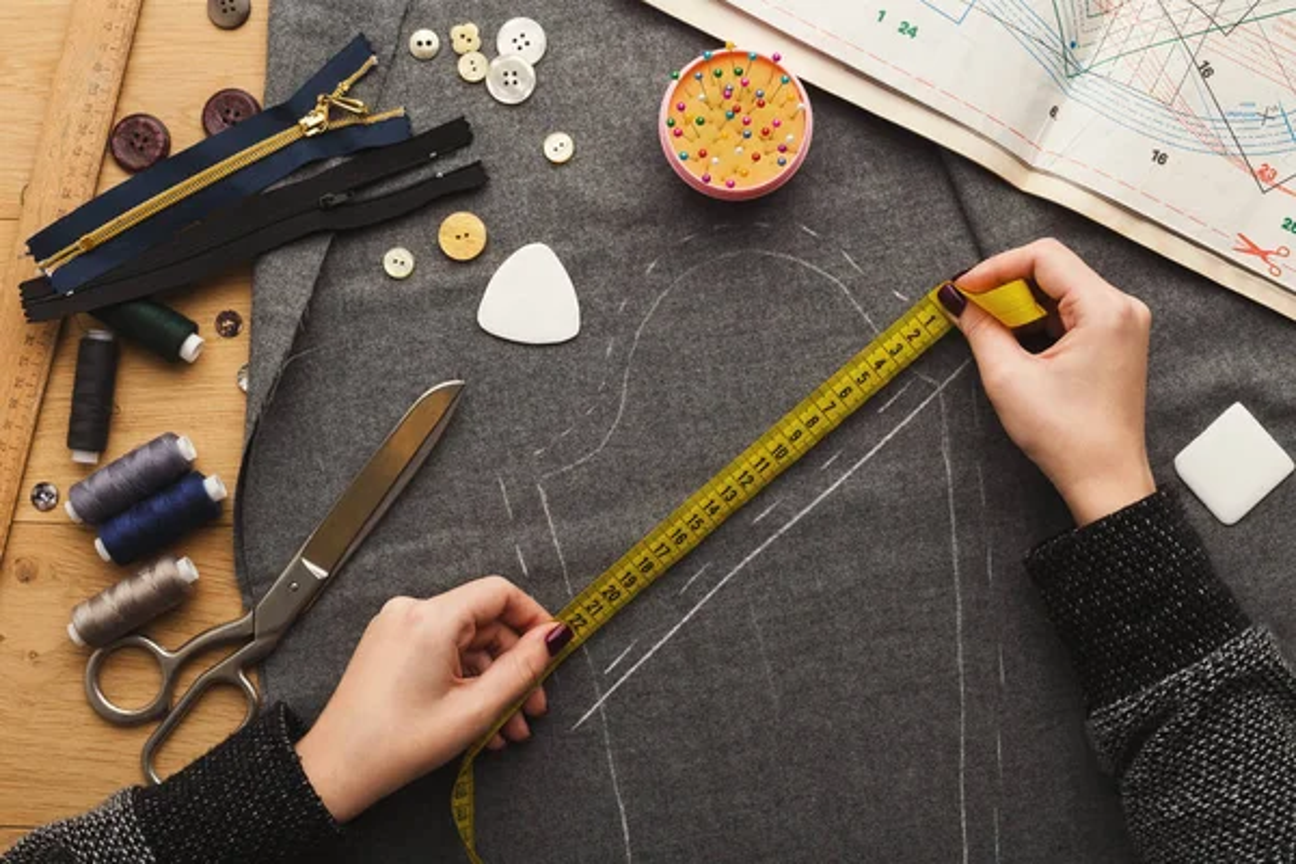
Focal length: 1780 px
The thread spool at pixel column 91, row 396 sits 79.5 centimeters from the camera.
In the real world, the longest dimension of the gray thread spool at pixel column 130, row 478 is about 6.4 centimeters.
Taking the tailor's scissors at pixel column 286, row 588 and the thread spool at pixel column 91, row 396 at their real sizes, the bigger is the tailor's scissors.
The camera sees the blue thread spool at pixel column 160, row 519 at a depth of 78.3 centimeters.
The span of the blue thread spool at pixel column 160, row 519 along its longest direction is 6.3 centimeters.
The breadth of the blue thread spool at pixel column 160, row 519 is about 2.2 centimeters.
